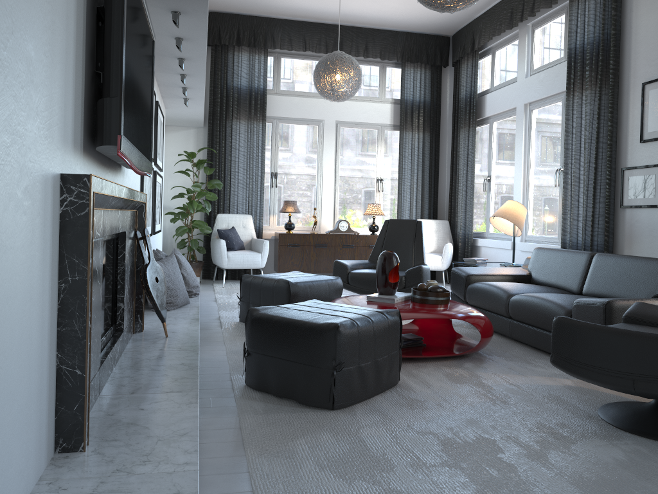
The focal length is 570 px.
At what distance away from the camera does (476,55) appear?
22.8 ft

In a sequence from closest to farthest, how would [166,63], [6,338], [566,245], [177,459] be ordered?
[6,338] < [177,459] < [166,63] < [566,245]

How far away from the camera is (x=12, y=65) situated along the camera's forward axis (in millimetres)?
1136

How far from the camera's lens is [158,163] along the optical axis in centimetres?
484

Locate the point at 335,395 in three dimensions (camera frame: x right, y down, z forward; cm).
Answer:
(3, 72, 239)

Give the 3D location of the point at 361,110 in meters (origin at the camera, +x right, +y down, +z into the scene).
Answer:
(0.43, -1.50, 7.55)

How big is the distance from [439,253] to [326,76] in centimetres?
276

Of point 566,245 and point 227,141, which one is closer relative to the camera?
point 566,245

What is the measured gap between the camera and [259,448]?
1995mm

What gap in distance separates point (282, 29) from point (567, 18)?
3.36 meters

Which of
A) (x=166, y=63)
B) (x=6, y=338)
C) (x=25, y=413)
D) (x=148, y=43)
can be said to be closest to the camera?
(x=6, y=338)

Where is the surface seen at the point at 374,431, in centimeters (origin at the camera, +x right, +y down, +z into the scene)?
(17, 79, 218)

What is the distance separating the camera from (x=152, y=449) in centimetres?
160

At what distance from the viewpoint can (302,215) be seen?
7.42 metres

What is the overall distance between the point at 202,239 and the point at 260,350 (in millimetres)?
4707

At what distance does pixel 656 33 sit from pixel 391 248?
2726 millimetres

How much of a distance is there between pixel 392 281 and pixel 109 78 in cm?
232

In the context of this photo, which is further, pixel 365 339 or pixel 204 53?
pixel 204 53

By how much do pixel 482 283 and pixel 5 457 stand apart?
3.57 metres

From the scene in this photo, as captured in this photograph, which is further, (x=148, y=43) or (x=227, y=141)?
(x=227, y=141)

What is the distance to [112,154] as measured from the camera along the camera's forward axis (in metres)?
2.11

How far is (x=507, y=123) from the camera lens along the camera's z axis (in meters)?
6.52

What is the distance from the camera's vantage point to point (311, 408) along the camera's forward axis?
243 cm
